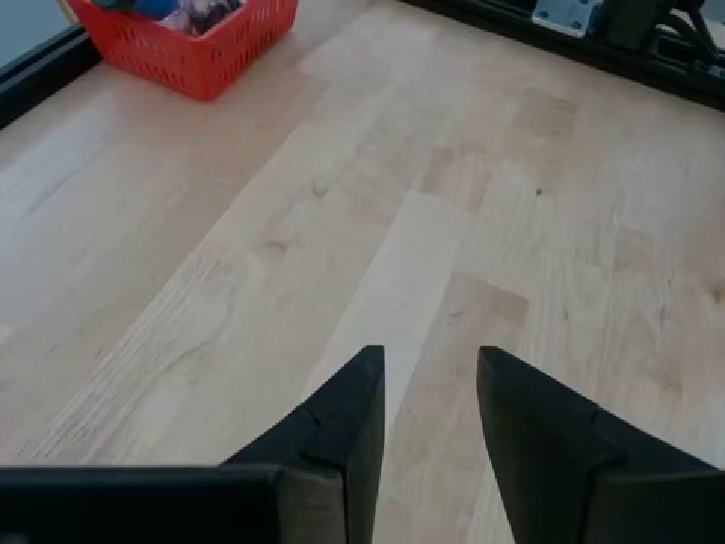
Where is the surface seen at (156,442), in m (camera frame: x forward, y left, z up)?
(0.219, 0.091, -0.075)

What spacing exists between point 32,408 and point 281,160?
7.68 inches

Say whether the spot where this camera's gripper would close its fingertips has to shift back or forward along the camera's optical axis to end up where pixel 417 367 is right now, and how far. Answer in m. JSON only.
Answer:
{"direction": "forward", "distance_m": 0.142}

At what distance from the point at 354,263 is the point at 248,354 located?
3.12 inches

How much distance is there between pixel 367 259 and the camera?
0.288 metres

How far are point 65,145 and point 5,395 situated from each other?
0.165m

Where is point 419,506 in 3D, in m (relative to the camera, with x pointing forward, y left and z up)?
(0.213, -0.025, -0.103)

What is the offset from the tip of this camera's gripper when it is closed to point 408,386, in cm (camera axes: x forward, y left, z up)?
(13.6, -0.8, -3.7)

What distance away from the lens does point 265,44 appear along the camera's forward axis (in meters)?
0.387

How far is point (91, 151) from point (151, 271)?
0.106 m

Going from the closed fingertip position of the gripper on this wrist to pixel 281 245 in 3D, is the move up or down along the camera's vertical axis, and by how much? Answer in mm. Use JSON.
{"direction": "up", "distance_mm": 36}

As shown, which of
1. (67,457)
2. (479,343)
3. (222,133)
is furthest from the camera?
(222,133)

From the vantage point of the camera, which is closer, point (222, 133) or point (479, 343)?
point (479, 343)

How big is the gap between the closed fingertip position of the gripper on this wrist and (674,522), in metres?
0.067

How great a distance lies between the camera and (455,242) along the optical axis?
0.302 meters

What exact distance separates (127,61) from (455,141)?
0.782 ft

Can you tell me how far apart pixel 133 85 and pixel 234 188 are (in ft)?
0.414

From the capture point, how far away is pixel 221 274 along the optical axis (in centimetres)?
27.3

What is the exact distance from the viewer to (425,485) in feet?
0.717

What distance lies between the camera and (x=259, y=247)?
0.286 meters

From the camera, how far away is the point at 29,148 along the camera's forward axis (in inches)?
12.27

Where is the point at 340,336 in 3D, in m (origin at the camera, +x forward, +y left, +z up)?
(0.258, 0.011, -0.034)

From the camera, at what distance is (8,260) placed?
0.265 meters

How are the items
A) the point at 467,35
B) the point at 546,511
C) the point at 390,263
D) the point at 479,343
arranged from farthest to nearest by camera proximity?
the point at 467,35 → the point at 390,263 → the point at 479,343 → the point at 546,511

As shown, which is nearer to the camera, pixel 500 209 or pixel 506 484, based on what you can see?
pixel 506 484

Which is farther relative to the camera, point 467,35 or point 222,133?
point 467,35

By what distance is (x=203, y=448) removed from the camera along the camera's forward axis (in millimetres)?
219
